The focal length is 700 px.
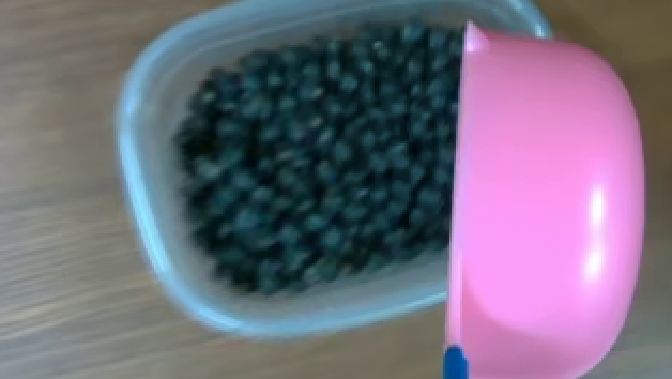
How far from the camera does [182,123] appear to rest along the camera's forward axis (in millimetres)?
269

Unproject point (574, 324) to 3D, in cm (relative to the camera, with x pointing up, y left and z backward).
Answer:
(-2.0, -3.6, -10.0)

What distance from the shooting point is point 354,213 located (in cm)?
26.8

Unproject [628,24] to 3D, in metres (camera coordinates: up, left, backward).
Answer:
(0.084, -0.147, -0.331)

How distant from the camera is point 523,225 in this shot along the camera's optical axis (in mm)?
99

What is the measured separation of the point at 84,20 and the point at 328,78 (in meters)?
0.120

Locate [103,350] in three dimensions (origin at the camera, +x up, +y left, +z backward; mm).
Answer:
(-68, 96, -317)

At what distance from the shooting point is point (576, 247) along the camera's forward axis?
98 millimetres

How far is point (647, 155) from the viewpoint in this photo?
1.075 ft

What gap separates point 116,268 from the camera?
318 mm

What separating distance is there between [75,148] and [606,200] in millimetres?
268

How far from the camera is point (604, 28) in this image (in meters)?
0.330

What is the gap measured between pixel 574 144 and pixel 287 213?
0.174 metres

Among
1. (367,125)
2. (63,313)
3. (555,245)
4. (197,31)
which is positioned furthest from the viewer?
(63,313)

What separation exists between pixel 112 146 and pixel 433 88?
5.59 inches

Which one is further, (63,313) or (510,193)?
(63,313)

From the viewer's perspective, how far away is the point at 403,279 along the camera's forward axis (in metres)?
0.263

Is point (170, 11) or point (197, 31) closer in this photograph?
point (197, 31)

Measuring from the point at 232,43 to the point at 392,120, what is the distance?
0.214ft

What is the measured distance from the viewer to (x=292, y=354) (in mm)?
319

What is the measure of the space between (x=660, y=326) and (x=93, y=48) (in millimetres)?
294

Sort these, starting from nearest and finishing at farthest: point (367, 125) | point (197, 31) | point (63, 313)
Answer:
point (197, 31) < point (367, 125) < point (63, 313)

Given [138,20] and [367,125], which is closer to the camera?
[367,125]
